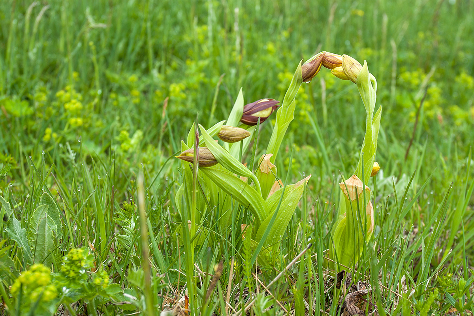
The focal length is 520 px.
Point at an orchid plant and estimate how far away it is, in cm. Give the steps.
Location: (265, 178)
Edge pixels: (175, 201), (377, 135)
Span in pixels = sqrt((377 - 175)^2 + (201 - 135)^2) = 213 px
Actual span: about 19.1 cm
Depth = focal length * actual span / span in pixels = 520 * 19.1 / 213 = 46.6 cm
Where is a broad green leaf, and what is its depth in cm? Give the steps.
Location: (284, 114)
Edge pixels: (270, 160), (300, 61)
Span in pixels = sqrt((300 - 270)^2 + (160 - 61)^2) = 103 px
Actual span: about 9.5 cm
Depth = focal length * actual span / span in pixels = 520 * 9.5 / 103 = 48.0 cm
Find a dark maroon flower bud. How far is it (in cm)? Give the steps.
Location: (258, 111)
Edge pixels: (240, 121), (279, 101)
Span in pixels = sqrt((279 - 240)^2 + (121 - 101)^2) = 44 px
Actual span: about 4.2 cm
Depth = focal length * actual span / span in pixels = 520 * 4.2 / 44 = 49.6 cm
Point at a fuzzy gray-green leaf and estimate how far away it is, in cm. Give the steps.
Location: (44, 240)
Edge pixels: (42, 263), (47, 214)
Span in pixels = sqrt((47 - 42)^2 + (263 - 214)^2) = 49 px
Actual span: about 4.4 cm
Depth = focal length * actual span / span in pixels = 520 * 4.4 / 49 = 46.7 cm
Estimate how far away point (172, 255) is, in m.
0.49
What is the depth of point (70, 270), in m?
0.42
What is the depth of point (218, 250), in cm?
50.2
